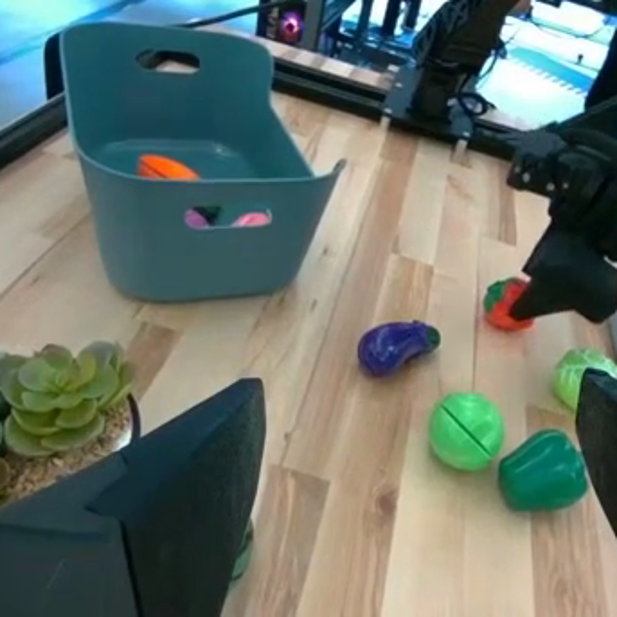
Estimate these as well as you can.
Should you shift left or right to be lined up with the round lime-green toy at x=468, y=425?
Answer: right
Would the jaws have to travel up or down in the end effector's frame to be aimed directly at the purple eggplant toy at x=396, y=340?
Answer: down
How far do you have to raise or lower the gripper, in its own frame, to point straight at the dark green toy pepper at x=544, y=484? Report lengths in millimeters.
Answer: down by 178
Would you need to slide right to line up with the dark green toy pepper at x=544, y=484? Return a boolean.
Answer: True
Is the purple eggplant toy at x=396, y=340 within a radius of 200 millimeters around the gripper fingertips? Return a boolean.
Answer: False
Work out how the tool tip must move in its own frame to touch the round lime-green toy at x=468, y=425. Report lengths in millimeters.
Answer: right by 56; down by 146; forward by 225
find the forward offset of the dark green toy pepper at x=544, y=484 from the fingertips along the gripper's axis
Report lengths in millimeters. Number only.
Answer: 206
